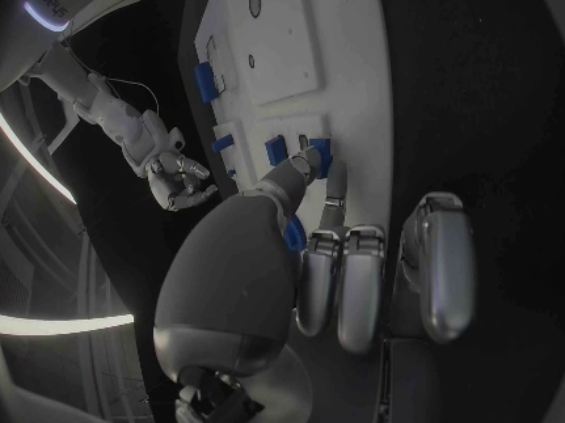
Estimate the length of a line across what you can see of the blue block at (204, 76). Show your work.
Physical span: about 6.1 cm
Edges: (200, 63), (211, 101)
Span in pixels = sqrt((211 - 200)^2 + (101 - 63)^2) = 40 px
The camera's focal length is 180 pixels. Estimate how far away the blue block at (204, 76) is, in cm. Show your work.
Depth = focal length * physical span / span in pixels = 180 * 6.1 / 40 = 27.4 cm
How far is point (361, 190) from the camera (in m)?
0.137
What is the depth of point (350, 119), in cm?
11.8
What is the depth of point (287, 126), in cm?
16.4
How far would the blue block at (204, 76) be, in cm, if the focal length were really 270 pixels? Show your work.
Depth = focal length * physical span / span in pixels = 270 * 6.1 / 40 = 41.2 cm
